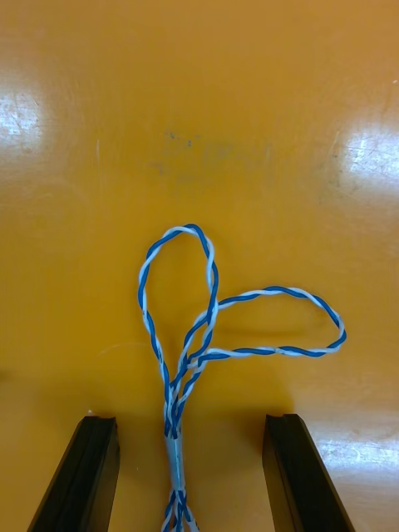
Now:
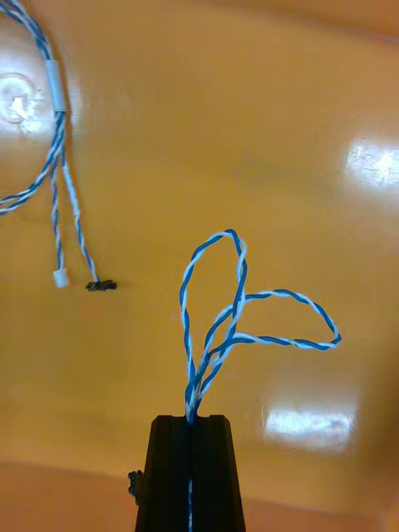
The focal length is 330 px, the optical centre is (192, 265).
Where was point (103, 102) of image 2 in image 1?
out of view
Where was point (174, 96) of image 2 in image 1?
[27, 31]
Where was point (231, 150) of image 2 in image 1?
[147, 124]
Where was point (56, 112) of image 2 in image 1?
out of view
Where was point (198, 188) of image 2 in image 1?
[96, 200]
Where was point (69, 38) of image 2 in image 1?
out of view
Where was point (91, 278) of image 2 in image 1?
out of view
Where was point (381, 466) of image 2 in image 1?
out of view
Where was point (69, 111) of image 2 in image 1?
out of view
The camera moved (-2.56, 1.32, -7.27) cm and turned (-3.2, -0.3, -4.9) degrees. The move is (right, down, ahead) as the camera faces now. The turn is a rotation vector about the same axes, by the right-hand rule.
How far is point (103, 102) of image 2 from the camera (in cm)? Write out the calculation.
In image 1: out of view, so can't triangulate
Depth ≈ 14.7 cm
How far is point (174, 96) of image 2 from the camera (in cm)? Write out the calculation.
In image 1: (27, 31)
Lens distortion: small
Corrected for the turn = (27, 31) rotated by (3.2, 0.3, 4.9) degrees = (44, -11)
Shift in x = 44 - 174 = -130 px
Pixels from centre = 44 - 192 = -148 px
Depth = (focal length × move right - pixels from centre × move ahead) / shift = (330 × (-2.56) - (-148) × (-7.27)) / (-130) = (-844.8 - 1075.96) / (-130) = -1920.76 / (-130) = 14.8 cm
